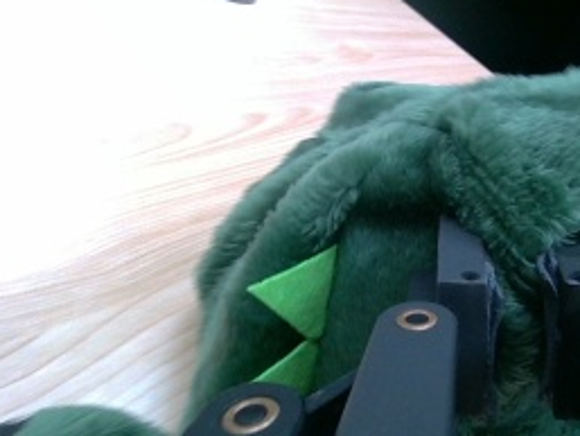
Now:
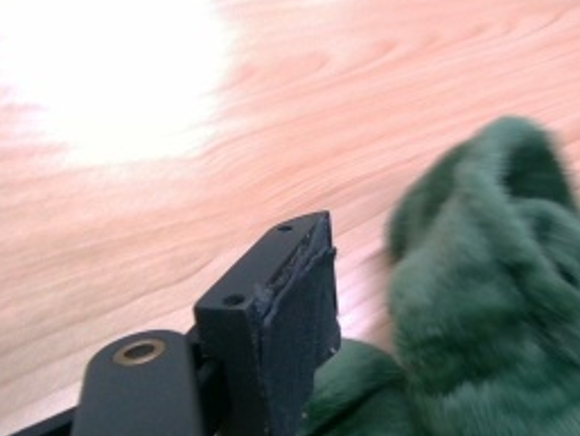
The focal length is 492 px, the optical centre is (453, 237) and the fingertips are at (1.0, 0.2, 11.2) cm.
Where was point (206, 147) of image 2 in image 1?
[58, 216]
